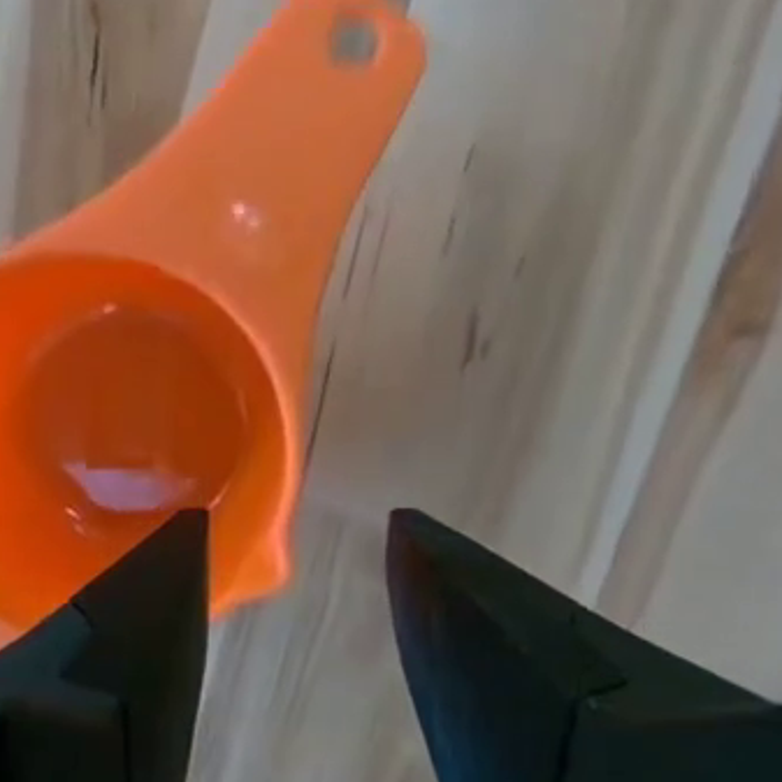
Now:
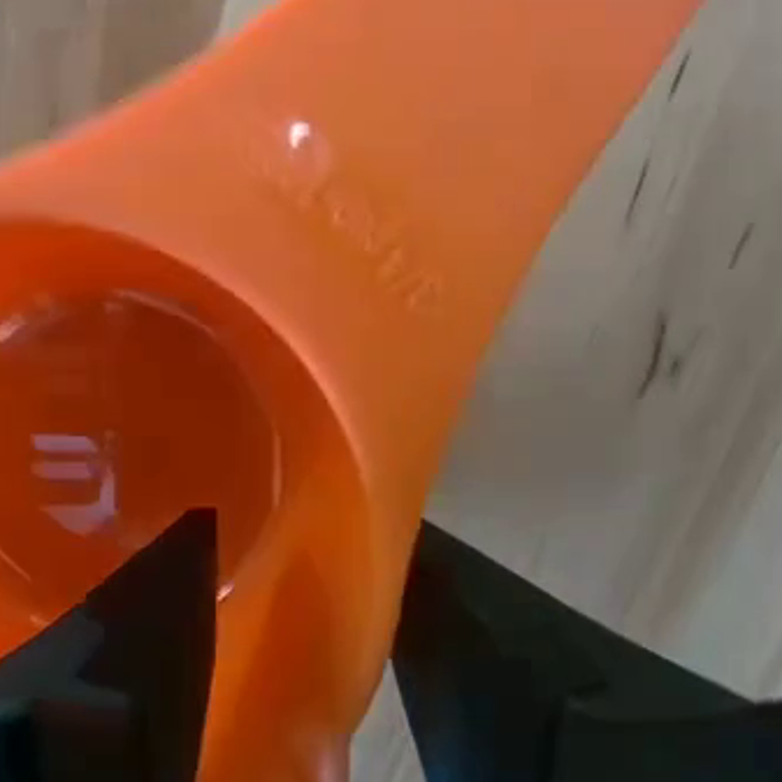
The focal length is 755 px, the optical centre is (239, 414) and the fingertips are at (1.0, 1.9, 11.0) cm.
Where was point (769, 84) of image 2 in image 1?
[525, 144]
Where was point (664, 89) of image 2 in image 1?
[460, 163]
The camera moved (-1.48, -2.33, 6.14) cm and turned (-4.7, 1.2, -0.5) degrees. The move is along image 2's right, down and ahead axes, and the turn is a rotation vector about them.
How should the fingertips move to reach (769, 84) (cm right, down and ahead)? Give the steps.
Same point in image 1: (525, 144)
Lens distortion: small
Without the rotation = (525, 144) rotated by (4.7, -1.2, 0.5) degrees = (519, 77)
Disparity in x = 519 - 769 = -250 px
Pixels from centre = 519 - 239 = 280 px
Depth = (focal length * move right - pixels from centre * move ahead) / disparity = (755 * (-1.48) - 280 * 6.14) / (-250) = (-1117.4 - 1719.2) / (-250) = -2836.6 / (-250) = 11.3 cm
Right of the camera ≈ 8.0 cm
Down from the camera ≈ -5.1 cm
Offset = (right, down, depth) - fingertips = (8.0, -5.1, 11.3) - (1.0, 1.9, 11.0) = (7.0, -7.0, 0.3) cm
Between the fingers? no
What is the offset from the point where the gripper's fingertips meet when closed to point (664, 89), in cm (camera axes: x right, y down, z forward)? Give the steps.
Same point in image 1: (460, 163)
Lens distortion: small
Without the rotation = (460, 163) rotated by (4.7, -1.2, 0.5) degrees = (452, 96)
Disparity in x = 452 - 664 = -212 px
Pixels from centre = 452 - 239 = 213 px
Depth = (focal length * move right - pixels from centre * move ahead) / disparity = (755 * (-1.48) - 213 * 6.14) / (-212) = (-1117.4 - 1307.82) / (-212) = -2425.22 / (-212) = 11.4 cm
Right of the camera = (x - centre x) * depth / focal length = (664 - 239) * 11.4 / 755 = 6.4 cm
Down from the camera = (y - centre y) * depth / focal length = (89 - 414) * 11.4 / 755 = -4.9 cm
Offset = (right, down, depth) - fingertips = (6.4, -4.9, 11.4) - (1.0, 1.9, 11.0) = (5.4, -6.8, 0.4) cm
Between the fingers? no
